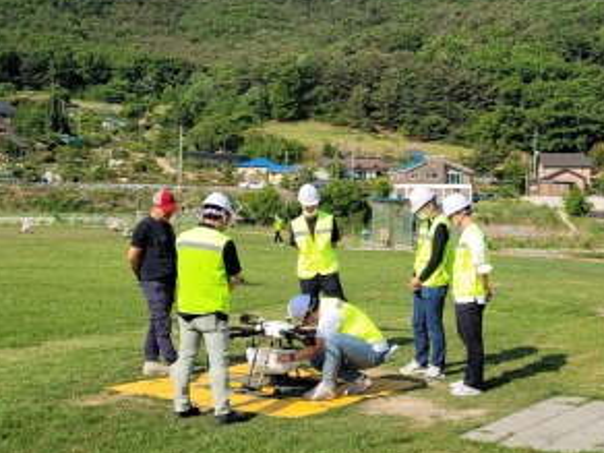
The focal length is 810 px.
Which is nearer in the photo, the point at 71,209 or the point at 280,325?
the point at 280,325

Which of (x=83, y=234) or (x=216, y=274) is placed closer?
(x=216, y=274)

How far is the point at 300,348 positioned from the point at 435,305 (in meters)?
1.53

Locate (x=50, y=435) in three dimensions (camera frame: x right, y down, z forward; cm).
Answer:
(-183, 154, 613)

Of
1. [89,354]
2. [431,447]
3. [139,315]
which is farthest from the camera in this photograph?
[139,315]

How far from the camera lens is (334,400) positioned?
7399 millimetres

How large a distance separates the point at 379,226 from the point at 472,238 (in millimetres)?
27669

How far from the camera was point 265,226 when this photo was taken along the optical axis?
50.2m

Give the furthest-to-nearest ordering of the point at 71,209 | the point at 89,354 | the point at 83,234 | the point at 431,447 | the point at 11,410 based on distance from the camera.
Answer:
the point at 71,209 → the point at 83,234 → the point at 89,354 → the point at 11,410 → the point at 431,447

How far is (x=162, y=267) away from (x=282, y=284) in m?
8.95

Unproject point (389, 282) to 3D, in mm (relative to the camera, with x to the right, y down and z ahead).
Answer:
(2039, 1292, 18560)

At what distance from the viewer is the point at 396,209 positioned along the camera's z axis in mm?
34572

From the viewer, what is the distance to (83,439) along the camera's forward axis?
6029 mm

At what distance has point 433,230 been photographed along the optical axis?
8.11 m

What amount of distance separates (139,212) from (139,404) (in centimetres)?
5641

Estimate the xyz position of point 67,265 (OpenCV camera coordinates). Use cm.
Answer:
(-601, 103, 2156)

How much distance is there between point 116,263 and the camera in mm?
22638

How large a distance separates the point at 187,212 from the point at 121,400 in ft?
168

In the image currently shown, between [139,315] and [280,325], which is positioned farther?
[139,315]

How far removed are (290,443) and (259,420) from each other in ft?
2.71

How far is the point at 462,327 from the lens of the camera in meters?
7.70

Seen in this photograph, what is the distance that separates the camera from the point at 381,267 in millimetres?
23023

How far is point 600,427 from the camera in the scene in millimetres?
6231
